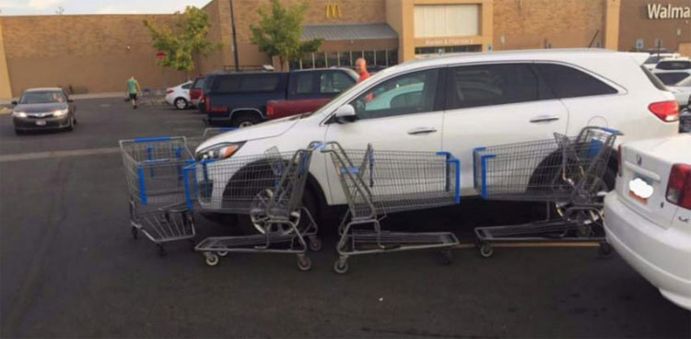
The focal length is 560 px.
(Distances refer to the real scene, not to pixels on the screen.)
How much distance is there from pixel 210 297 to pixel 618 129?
4276 millimetres

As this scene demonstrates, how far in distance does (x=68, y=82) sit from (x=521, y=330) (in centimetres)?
5335

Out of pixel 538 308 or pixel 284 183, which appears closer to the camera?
pixel 538 308

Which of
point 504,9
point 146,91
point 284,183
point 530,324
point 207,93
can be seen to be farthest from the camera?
point 504,9

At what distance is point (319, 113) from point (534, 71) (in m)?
2.32

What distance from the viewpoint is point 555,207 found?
584 cm

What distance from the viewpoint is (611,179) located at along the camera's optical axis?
558 cm

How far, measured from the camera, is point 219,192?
540 centimetres

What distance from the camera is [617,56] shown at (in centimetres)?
590

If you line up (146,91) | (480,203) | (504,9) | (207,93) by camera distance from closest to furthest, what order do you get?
(480,203), (207,93), (146,91), (504,9)

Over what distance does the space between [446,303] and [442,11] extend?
45154mm

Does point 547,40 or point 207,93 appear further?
point 547,40

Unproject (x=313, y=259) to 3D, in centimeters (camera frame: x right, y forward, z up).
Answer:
(-31, 544, -88)

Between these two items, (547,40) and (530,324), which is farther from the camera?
(547,40)

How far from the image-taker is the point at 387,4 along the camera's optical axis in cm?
4753

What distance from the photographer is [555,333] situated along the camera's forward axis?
3.83m

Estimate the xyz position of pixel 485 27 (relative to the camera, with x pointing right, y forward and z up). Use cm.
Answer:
(1174, 4681, 1197)

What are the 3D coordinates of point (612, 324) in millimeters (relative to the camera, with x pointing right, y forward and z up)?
(1881, 3926, -1095)

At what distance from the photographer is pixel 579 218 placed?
5.41m

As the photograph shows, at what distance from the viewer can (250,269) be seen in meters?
5.26

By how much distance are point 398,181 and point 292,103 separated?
24.9 feet

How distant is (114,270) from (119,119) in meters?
19.8

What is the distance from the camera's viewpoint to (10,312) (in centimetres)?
445
